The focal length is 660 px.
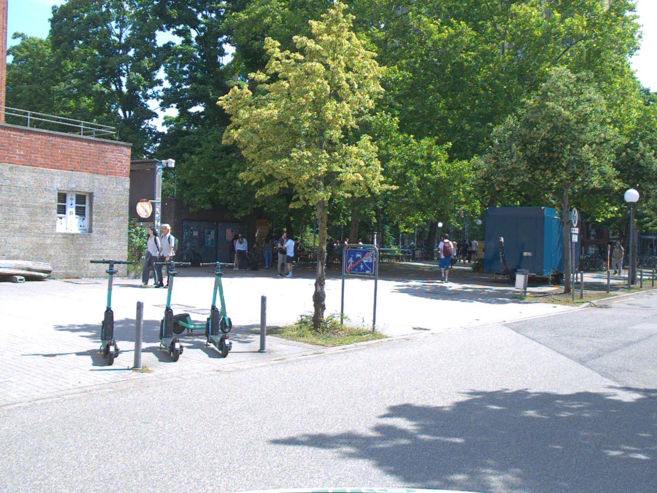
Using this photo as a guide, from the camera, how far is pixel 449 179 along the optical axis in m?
27.0

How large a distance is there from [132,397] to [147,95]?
32993 mm

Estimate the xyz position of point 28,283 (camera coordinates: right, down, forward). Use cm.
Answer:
(-823, 98, 1821)

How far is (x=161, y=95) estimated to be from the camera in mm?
36771

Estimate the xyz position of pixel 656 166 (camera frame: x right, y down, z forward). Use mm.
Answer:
(13507, -3143, 27296)

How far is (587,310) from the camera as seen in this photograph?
63.3ft

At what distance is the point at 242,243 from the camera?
3162 centimetres

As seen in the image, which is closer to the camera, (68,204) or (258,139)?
(258,139)

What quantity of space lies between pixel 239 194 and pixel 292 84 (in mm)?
18697

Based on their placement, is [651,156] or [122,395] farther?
[651,156]

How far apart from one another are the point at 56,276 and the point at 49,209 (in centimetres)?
188

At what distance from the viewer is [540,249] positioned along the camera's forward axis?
2613 centimetres

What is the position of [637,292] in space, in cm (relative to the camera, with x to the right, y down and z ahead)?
(1206, 170, 2591)

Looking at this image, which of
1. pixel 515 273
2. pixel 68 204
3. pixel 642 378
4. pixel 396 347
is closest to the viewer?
pixel 642 378

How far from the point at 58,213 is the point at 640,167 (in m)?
22.8

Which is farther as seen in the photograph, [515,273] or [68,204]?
[515,273]

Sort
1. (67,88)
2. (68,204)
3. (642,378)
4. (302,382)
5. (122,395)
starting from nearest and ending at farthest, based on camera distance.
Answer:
1. (122,395)
2. (302,382)
3. (642,378)
4. (68,204)
5. (67,88)

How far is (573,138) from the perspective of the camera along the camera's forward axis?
22.0m

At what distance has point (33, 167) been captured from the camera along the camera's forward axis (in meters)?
19.0

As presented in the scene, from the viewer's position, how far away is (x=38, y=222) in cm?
1912

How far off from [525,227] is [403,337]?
52.2ft

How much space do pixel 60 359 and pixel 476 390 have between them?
17.3 feet

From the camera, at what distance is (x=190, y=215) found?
3277 cm
